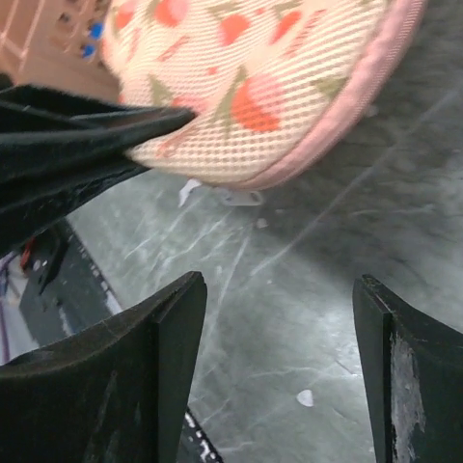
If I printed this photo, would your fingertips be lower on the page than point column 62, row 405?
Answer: no
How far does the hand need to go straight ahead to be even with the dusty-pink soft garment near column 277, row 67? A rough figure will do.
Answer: 0.07 m
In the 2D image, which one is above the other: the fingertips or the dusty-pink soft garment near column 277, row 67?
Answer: the dusty-pink soft garment near column 277, row 67
